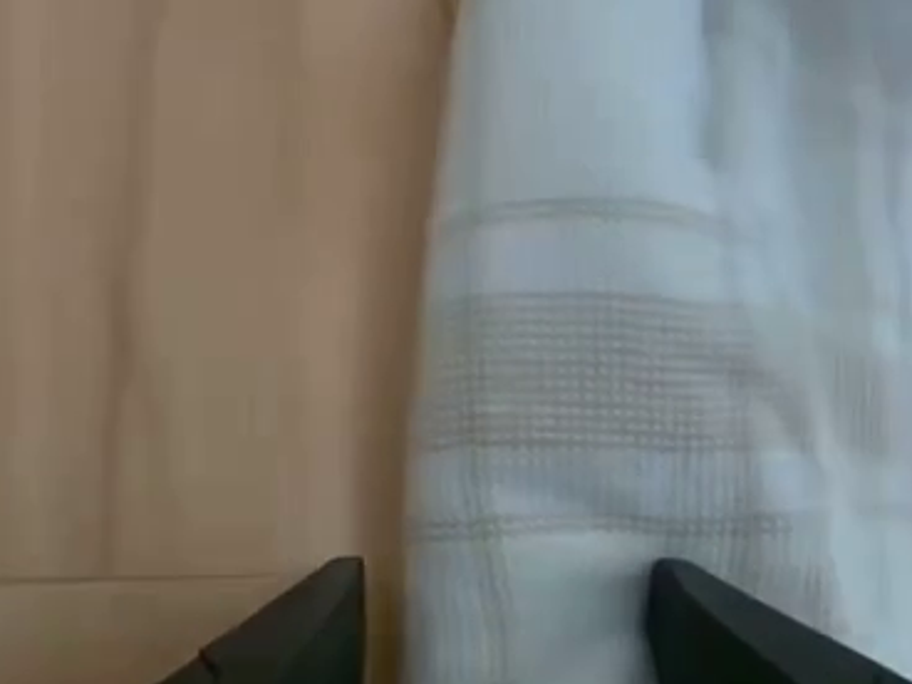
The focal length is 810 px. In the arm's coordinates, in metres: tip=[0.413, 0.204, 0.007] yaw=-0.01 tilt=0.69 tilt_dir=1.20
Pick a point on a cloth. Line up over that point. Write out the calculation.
Cloth: pixel (828, 261)
Going straight down, the gripper lands at: (515, 586)
Error right in the image ~ 0.061 m
Error up in the image ~ 0.060 m
Image right, in the arm's axes = (cos(yaw), sin(yaw)) = (cos(-0.01), sin(-0.01)) = (1.000, -0.010)
Image up, in the arm's axes = (-sin(yaw), cos(yaw)) = (0.010, 1.000)
Move = error right * image right + error up * image up = 0.061 * (1.000, -0.010) + 0.060 * (0.010, 1.000) = (0.062, 0.059) m
New position = tip + move = (0.413, 0.204) + (0.062, 0.059) = (0.475, 0.263) m
Length of the move = sqrt(0.062**2 + 0.059**2) = 0.086 m
Already lined up (within 0.02 m)? 0.086 >= 0.02, so no
